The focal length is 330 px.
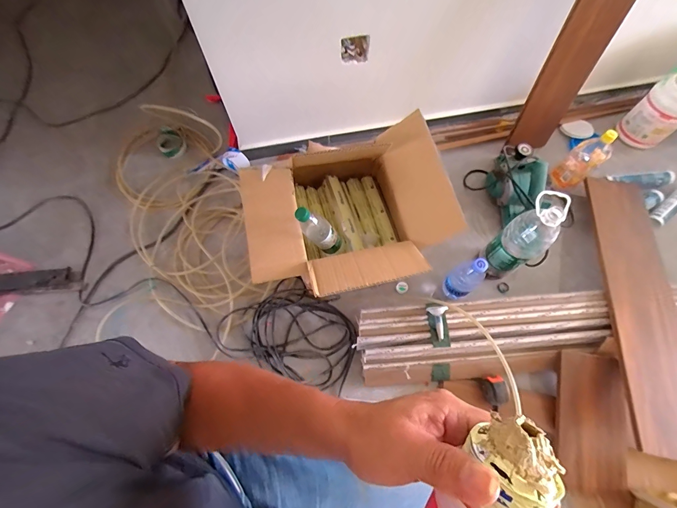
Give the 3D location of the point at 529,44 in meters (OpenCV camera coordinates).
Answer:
(0.595, -0.652, 1.021)

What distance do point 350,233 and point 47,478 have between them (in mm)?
790

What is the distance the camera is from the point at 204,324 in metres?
0.95

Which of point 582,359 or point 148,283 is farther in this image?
point 148,283

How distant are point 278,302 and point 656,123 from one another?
134.8 cm

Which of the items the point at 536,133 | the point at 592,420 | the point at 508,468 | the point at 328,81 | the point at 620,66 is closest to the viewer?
the point at 508,468

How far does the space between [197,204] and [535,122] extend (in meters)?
1.12

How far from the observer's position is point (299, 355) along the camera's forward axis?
2.972ft

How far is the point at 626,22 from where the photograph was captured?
109.5 cm

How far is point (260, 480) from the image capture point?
467 millimetres

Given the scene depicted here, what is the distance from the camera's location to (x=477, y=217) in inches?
46.42

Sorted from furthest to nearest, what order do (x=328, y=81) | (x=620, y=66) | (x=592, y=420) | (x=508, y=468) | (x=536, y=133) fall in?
(x=620, y=66) > (x=536, y=133) > (x=328, y=81) > (x=592, y=420) > (x=508, y=468)

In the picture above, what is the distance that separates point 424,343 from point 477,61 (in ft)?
2.97

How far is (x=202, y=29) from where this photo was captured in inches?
27.37

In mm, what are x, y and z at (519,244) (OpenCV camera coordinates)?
(438, -23, 792)

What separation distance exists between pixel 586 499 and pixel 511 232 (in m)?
0.64

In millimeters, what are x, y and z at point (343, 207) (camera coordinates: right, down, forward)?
(15, -138, 965)

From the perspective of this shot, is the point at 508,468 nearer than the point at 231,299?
Yes

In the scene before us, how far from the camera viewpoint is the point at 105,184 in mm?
1094

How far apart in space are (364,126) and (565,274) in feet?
2.62

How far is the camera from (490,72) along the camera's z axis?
1081mm

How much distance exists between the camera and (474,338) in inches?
32.15

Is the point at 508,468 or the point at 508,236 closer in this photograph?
the point at 508,468
